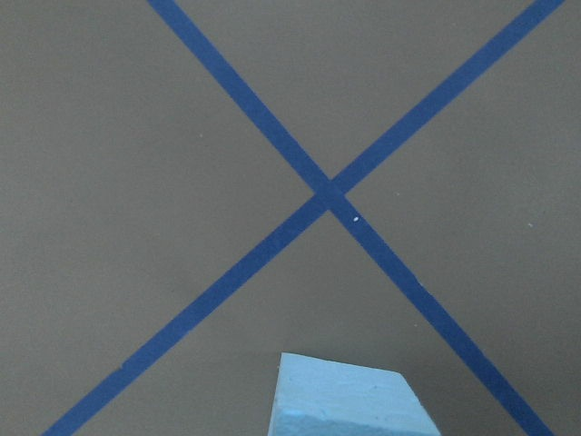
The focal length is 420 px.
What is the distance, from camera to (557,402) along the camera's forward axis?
0.20 m

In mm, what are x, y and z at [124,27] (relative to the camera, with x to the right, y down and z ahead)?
(-79, -92, 201)

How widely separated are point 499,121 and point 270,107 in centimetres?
11.1

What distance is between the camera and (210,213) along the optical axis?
0.20 meters

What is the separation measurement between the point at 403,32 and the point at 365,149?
0.06m

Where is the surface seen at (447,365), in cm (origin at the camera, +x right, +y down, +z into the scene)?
(7.6, 7.0, 20.5)

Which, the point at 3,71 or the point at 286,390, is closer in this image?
the point at 286,390

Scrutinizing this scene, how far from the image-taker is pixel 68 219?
7.97 inches

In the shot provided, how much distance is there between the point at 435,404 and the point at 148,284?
151mm

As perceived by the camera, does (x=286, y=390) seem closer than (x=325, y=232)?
Yes

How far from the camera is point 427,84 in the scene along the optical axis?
0.20m

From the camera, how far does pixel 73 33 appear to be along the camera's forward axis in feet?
0.66

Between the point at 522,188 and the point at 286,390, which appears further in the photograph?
the point at 522,188

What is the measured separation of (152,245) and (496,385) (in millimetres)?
180

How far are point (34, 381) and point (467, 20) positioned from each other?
0.894 feet

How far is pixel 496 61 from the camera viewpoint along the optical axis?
0.20 m

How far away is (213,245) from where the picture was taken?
20.3 cm

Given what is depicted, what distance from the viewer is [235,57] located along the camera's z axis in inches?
7.96

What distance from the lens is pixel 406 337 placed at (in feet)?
0.67

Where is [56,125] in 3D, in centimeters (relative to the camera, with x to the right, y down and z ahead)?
(-11.2, -4.5, 20.2)

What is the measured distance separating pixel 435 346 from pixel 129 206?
16.2 centimetres
